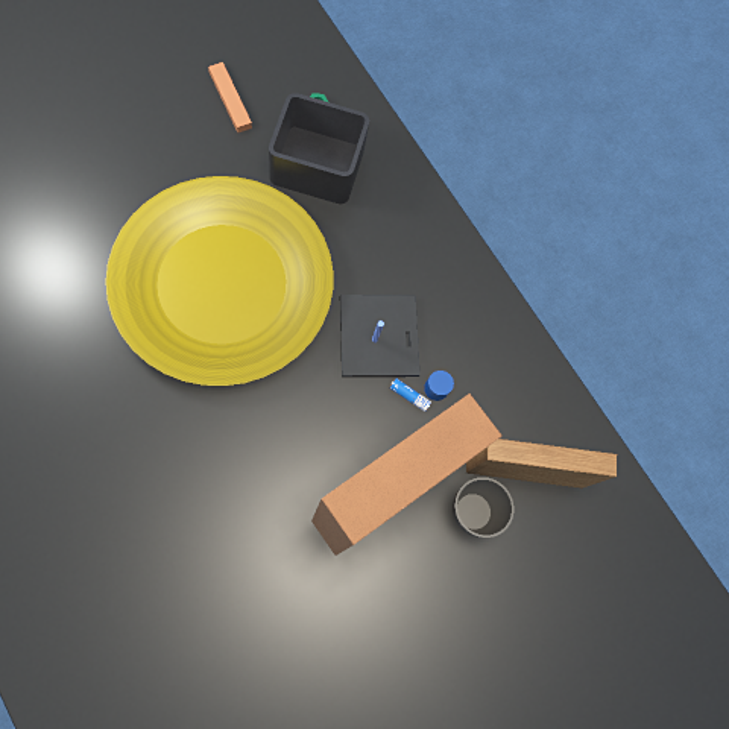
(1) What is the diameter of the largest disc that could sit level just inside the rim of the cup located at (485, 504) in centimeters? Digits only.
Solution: 6
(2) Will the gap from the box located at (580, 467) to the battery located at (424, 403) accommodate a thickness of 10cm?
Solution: no
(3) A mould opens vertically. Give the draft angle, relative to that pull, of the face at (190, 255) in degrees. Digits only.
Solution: 90
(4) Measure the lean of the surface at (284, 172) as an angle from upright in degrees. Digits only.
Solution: 0
